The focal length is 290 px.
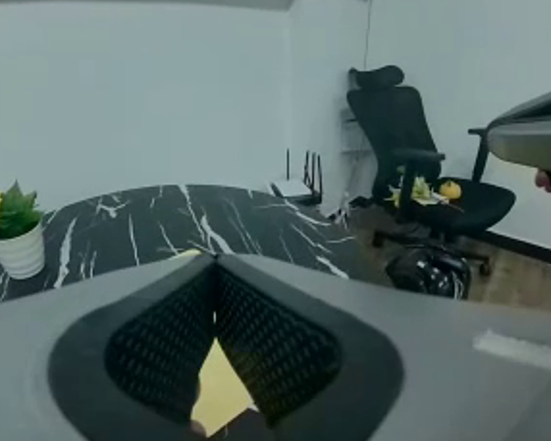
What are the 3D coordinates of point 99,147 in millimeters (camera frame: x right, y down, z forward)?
(-614, -227, 878)

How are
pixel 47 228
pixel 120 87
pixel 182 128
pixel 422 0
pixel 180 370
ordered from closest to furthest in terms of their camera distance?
1. pixel 180 370
2. pixel 47 228
3. pixel 120 87
4. pixel 182 128
5. pixel 422 0

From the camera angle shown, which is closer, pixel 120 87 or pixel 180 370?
pixel 180 370

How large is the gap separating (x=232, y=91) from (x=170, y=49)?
34.9cm

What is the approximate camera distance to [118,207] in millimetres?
690

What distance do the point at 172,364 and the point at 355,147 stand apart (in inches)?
76.81

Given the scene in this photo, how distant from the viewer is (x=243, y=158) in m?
1.38

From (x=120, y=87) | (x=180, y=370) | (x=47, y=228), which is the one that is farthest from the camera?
(x=120, y=87)

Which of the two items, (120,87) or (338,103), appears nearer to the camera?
(120,87)

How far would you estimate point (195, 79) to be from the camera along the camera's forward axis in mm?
1018

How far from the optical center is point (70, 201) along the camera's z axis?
0.89 m

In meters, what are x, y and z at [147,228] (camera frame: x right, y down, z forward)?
(-0.281, 0.029, 0.626)

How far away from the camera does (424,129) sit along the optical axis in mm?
1621

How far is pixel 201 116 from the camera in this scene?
111.4 centimetres

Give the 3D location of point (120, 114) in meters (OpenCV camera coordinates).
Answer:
(-0.543, -0.351, 0.876)

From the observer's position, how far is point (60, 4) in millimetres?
560

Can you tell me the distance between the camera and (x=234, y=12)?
0.99m

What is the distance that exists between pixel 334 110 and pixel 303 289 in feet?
5.54

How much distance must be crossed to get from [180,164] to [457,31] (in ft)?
5.35

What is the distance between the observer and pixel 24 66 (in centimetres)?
58.1

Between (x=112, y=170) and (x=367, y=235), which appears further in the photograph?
(x=367, y=235)

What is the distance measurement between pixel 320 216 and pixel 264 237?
0.16 m

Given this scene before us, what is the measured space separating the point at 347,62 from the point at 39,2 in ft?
5.16
